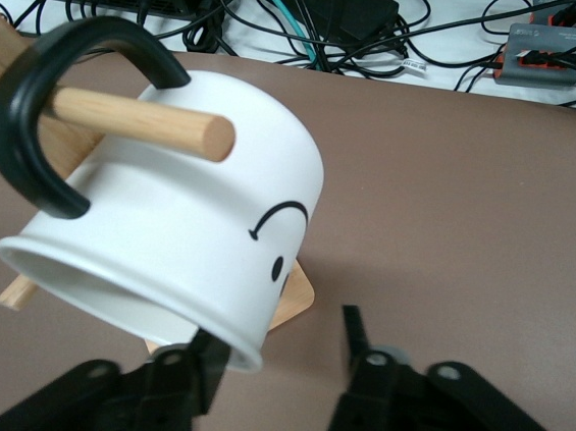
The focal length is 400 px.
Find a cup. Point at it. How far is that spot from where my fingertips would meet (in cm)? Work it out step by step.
Where the fingertips would meet: at (284, 340), depth ≈ 16.4 cm
Cup: at (185, 245), depth ≈ 11.3 cm
Ahead = object depth - fingertip depth = 11.3 - 16.4 = -5.1 cm
Right of the fingertips ≈ -2.5 cm
Down from the fingertips ≈ -4.7 cm
Total distance = √(ahead² + right² + down²) = √((-5.1)² + (-2.5)² + (-4.7)²) = 7.4 cm
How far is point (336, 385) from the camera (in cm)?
36.2
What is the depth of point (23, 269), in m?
0.146
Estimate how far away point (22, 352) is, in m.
0.372
